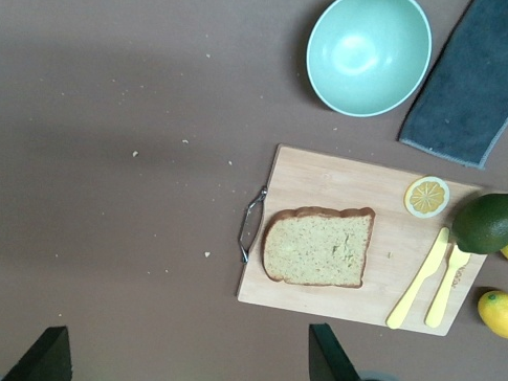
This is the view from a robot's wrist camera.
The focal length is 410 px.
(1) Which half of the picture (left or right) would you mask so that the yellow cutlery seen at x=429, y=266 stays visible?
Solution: Left.
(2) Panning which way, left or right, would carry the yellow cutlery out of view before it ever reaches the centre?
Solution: Left.
